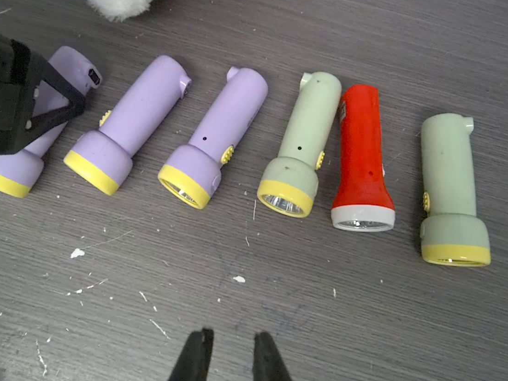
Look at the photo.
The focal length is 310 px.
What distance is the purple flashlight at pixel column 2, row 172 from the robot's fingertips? ~23.3 cm
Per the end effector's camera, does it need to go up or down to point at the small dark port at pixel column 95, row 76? Up
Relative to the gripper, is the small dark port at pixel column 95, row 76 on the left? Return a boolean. True
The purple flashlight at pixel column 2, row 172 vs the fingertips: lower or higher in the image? Higher
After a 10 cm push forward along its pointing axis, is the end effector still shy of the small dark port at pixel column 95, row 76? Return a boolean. True
